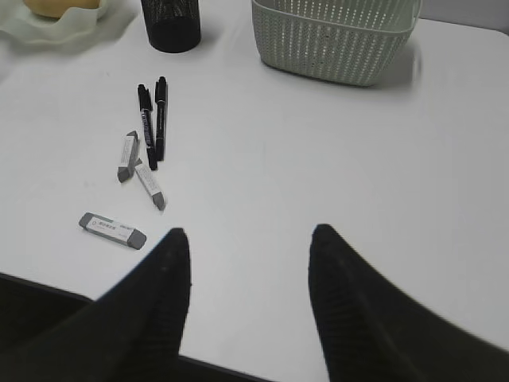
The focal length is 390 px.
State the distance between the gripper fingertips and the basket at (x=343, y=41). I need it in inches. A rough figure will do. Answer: approximately 16 inches
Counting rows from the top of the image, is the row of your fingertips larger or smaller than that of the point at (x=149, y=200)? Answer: larger
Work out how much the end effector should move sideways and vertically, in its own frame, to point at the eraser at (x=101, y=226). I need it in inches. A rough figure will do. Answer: left by 5 inches / down by 5 inches
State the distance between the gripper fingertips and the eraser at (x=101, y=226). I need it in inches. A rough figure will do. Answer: approximately 11 inches
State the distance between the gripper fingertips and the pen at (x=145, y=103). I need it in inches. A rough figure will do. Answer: approximately 15 inches
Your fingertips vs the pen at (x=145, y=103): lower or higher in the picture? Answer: lower
